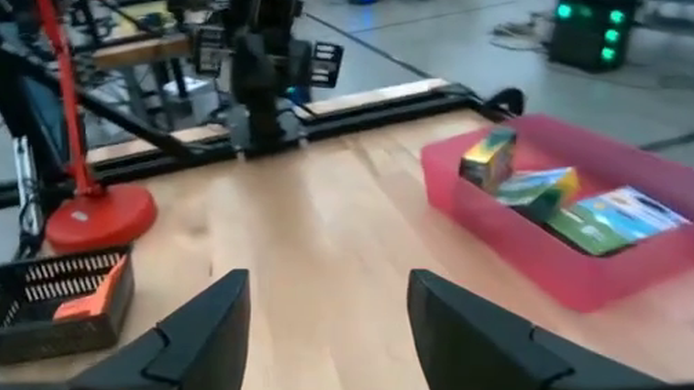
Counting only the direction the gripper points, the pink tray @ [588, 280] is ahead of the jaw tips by 22.2 centimetres.
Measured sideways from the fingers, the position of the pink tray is 22.6 centimetres right.
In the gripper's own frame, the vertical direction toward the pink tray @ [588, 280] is down.
